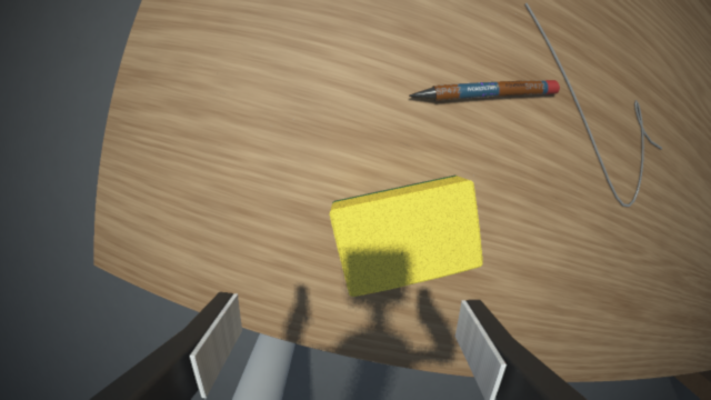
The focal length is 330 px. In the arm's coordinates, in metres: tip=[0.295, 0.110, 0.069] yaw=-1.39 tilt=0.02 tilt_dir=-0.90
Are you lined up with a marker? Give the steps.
Marker: pixel (488, 89)
Going straight down, the gripper lands at: (348, 237)
Offset right in the image ~ 0.109 m
Offset up in the image ~ 0.116 m
Image right, in the arm's axes = (cos(yaw), sin(yaw)) = (cos(-1.39), sin(-1.39)) = (0.180, -0.984)
Image up, in the arm's axes = (-sin(yaw), cos(yaw)) = (0.984, 0.180)
Move = offset right * image right + offset up * image up = 0.109 * (0.180, -0.984) + 0.116 * (0.984, 0.180) = (0.134, -0.086) m
Target = tip + move = (0.295, 0.110) + (0.134, -0.086) = (0.429, 0.024) m
Distance to move = sqrt(0.134**2 + (-0.086)**2) = 0.159 m
Lined up (within 0.02 m)? 0.159 >= 0.02, so no
